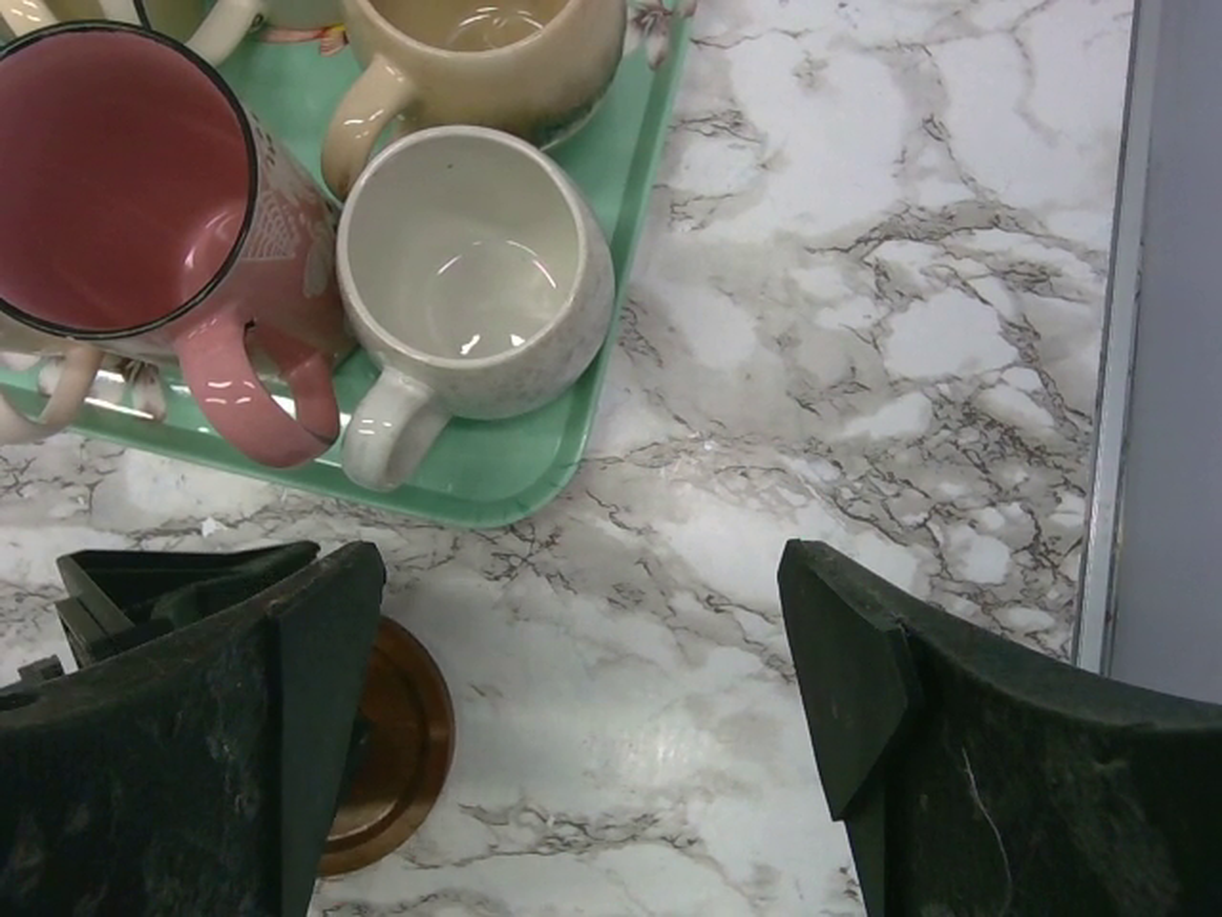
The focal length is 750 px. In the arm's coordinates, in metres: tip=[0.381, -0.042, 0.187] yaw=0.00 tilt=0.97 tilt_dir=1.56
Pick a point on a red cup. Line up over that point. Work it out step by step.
Red cup: pixel (167, 234)
Where the gripper would land: (589, 539)
Gap right in the image ~ -0.161 m
Gap up in the image ~ 0.119 m
Image right, in the arm's axes = (cos(yaw), sin(yaw)) = (cos(0.00), sin(0.00)) = (1.000, 0.000)
Image up, in the arm's axes = (-sin(yaw), cos(yaw)) = (0.000, 1.000)
Move = gap right * image right + gap up * image up = -0.161 * (1.000, 0.000) + 0.119 * (0.000, 1.000) = (-0.161, 0.119) m
New position = tip + move = (0.381, -0.042) + (-0.161, 0.119) = (0.220, 0.077) m
Length of the move = sqrt((-0.161)**2 + 0.119**2) = 0.200 m
Already lined up (within 0.02 m)? 0.200 >= 0.02, so no
